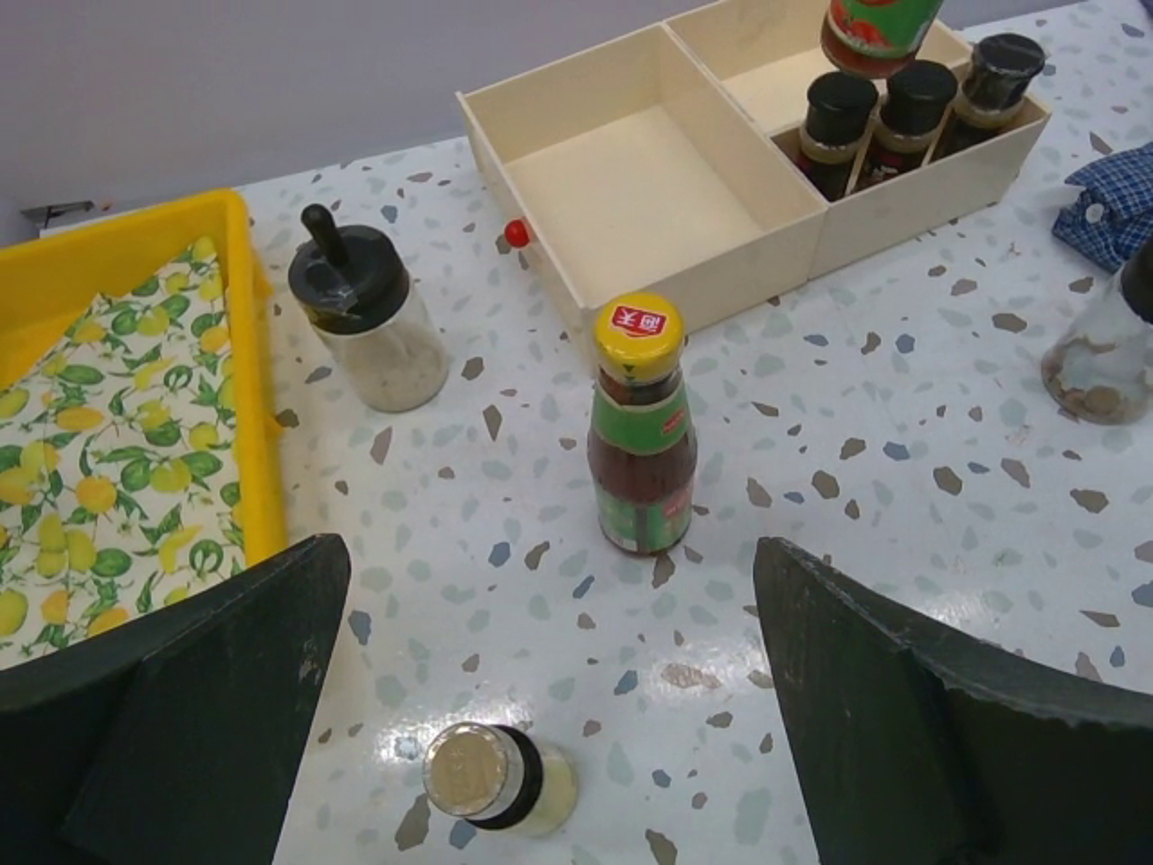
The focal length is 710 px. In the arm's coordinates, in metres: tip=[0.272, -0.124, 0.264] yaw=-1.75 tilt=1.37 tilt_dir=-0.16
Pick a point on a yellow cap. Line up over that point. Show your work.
Yellow cap: at (638, 332)
Where the gripper would land: (617, 727)
Error right in the picture ~ 0.022 m
Error up in the picture ~ 0.105 m
Picture right, in the arm's axes = (cos(yaw), sin(yaw)) = (cos(-1.75), sin(-1.75)) = (-0.178, -0.984)
Picture up, in the arm's axes = (-sin(yaw), cos(yaw)) = (0.984, -0.178)
Move = error right * picture right + error up * picture up = 0.022 * (-0.178, -0.984) + 0.105 * (0.984, -0.178) = (0.099, -0.040) m
Goal = tip + move = (0.272, -0.124) + (0.099, -0.040) = (0.371, -0.164) m
Length of the move = sqrt(0.099**2 + (-0.040)**2) = 0.107 m
Lined up already (within 0.02 m)? 0.107 >= 0.02, so no
